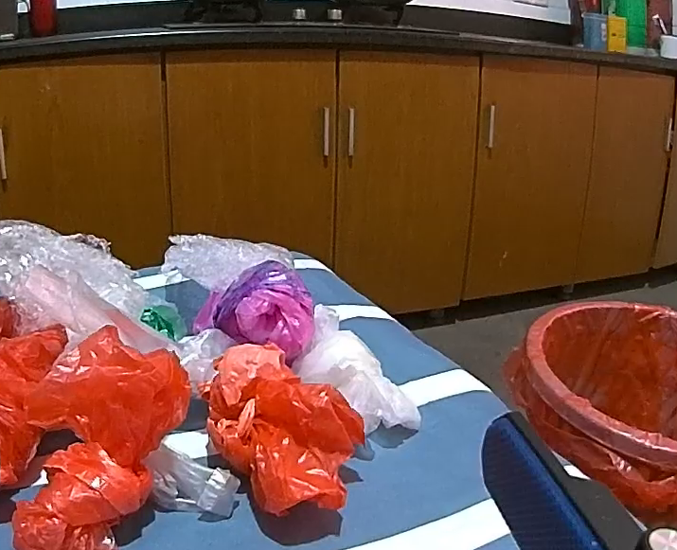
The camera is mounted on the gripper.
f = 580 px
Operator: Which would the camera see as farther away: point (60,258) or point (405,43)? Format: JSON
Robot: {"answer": "point (405,43)"}
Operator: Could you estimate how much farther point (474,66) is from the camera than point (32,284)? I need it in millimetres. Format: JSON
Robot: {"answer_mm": 988}
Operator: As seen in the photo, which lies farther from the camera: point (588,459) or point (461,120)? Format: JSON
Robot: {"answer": "point (461,120)"}
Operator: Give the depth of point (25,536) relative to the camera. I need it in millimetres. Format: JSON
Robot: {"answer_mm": 229}
